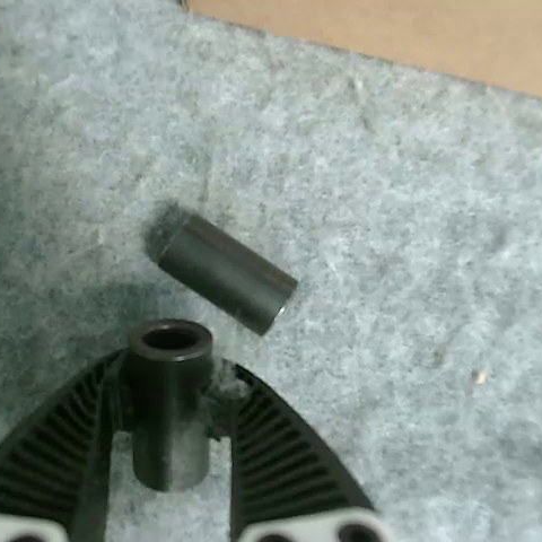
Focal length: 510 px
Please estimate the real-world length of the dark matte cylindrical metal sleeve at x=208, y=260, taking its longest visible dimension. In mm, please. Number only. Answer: 32
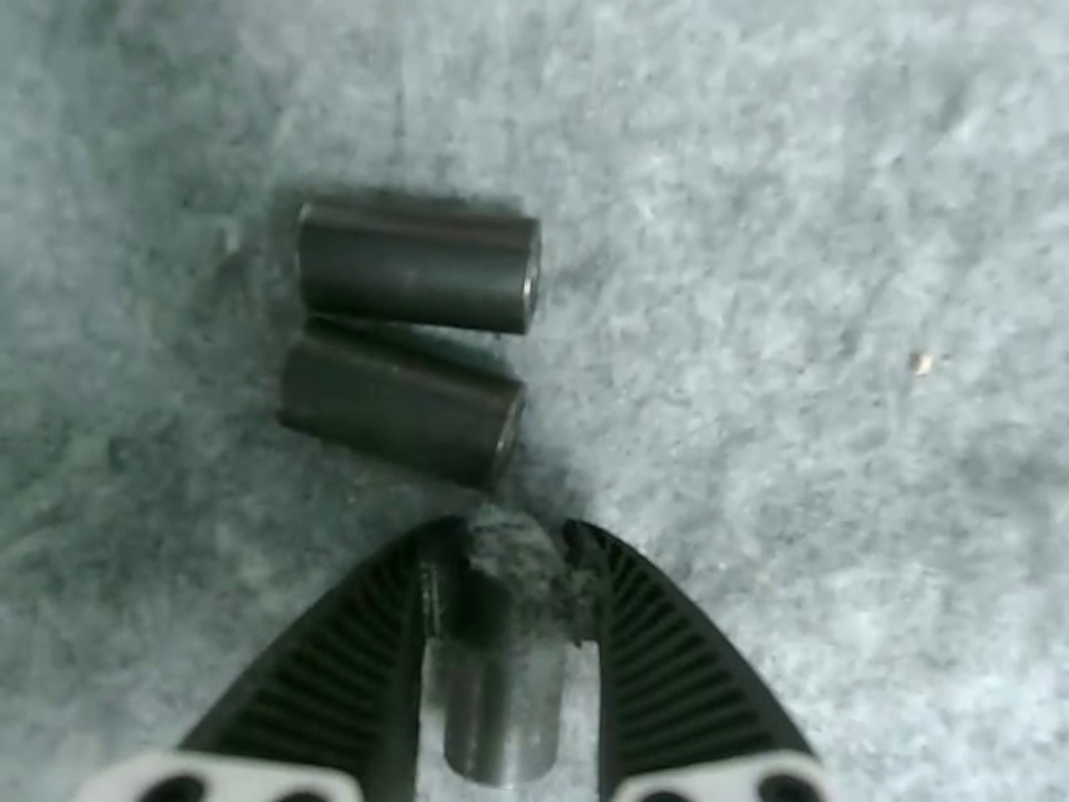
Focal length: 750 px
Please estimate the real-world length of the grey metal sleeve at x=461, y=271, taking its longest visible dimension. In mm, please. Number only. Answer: 34
